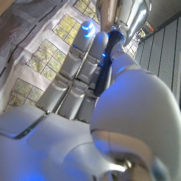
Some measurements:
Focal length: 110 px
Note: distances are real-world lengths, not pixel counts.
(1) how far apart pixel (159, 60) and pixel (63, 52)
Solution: Around 167.5 centimeters, point to point.
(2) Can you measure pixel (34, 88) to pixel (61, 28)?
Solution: Roughly 35.3 centimeters.
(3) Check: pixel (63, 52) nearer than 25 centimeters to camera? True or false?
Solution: false
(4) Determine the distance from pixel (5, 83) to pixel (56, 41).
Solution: The distance is about 29.5 centimeters.
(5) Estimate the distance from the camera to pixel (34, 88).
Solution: The camera is 48.1 centimeters from pixel (34, 88).
